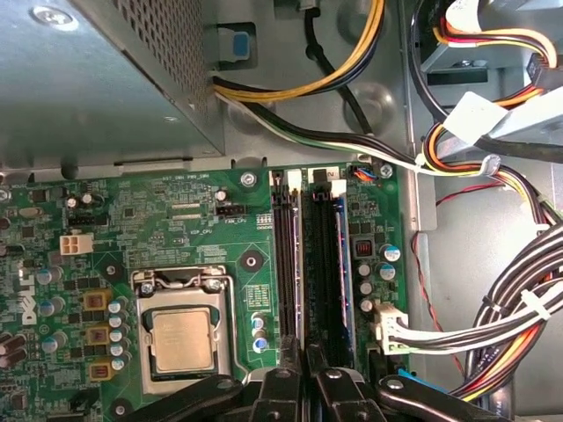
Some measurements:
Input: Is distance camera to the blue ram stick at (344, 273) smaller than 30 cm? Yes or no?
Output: Yes
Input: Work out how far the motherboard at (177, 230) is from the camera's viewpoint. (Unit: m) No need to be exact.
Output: 0.19 m
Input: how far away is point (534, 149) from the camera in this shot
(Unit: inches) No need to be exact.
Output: 5 in
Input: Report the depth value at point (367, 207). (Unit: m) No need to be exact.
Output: 0.19 m
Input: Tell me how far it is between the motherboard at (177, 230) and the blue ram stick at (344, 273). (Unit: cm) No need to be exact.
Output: 9 cm
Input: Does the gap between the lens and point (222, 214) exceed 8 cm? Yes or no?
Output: Yes
